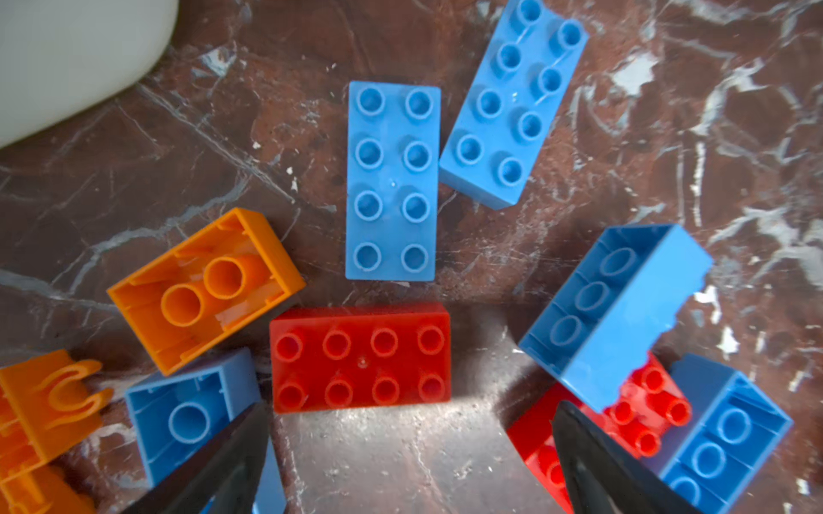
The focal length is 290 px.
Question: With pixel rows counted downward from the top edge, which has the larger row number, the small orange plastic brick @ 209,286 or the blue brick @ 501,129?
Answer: The small orange plastic brick.

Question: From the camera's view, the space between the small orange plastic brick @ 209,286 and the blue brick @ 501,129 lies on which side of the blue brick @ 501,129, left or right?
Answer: Left.

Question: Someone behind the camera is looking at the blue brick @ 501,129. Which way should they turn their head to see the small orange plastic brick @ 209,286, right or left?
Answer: Left.

